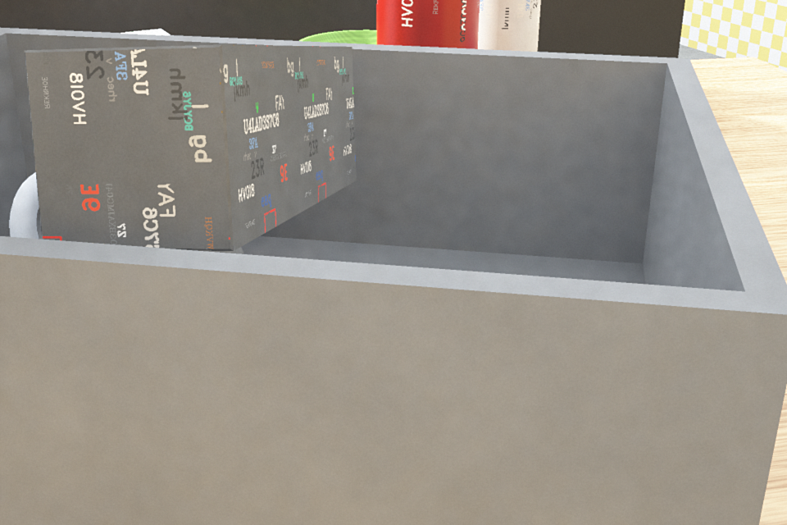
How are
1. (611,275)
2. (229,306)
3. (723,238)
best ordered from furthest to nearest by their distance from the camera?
(611,275) > (723,238) > (229,306)

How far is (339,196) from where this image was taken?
0.61 m

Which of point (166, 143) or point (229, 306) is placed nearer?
point (229, 306)

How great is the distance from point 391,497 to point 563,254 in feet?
0.97

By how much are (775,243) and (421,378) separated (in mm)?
396

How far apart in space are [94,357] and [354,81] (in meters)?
0.29

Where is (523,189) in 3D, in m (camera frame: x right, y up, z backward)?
(0.074, 0.042, -0.587)

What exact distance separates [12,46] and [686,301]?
45.3 cm

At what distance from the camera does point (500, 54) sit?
0.56m

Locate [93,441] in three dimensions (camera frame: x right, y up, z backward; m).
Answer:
(-0.100, -0.060, -0.344)

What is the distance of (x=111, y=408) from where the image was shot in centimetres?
33.7

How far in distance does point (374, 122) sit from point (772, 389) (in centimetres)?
33.2

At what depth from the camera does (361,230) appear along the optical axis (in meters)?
0.61

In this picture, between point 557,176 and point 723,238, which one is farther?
point 557,176

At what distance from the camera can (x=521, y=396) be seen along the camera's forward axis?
311mm

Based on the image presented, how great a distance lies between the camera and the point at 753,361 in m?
0.29

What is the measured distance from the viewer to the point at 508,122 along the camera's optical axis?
572 mm

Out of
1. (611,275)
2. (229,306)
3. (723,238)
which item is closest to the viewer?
(229,306)

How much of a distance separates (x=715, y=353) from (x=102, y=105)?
210mm

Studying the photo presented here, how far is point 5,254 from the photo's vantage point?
0.32 m

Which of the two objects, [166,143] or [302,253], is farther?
[302,253]

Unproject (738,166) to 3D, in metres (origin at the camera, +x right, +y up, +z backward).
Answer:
(0.255, 0.071, -0.764)

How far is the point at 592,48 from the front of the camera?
1.23 m
